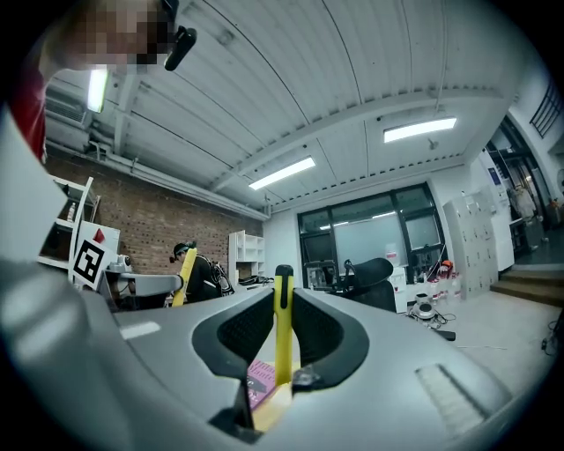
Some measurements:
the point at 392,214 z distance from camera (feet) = 8.4
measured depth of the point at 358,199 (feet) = 10.3
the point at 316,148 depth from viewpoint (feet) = 6.3
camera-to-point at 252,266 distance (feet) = 10.6
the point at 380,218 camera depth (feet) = 9.0
